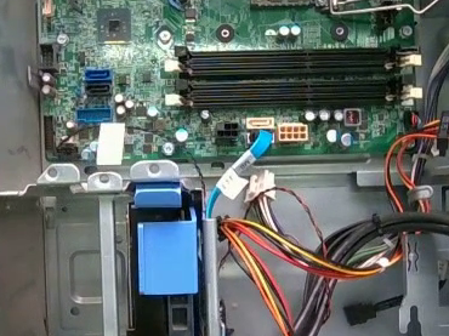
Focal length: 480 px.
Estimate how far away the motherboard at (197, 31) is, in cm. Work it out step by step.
Real size ≈ 24.6 cm
Endpoints: (39, 31), (414, 31)
Apparent size = 414 − 39 = 375 px
Depth = focal length × real size ÷ apparent size = 480 × 24.6 ÷ 375 = 31.5 cm
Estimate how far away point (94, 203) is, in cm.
32.7
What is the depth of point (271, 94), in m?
0.309
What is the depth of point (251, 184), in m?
0.317
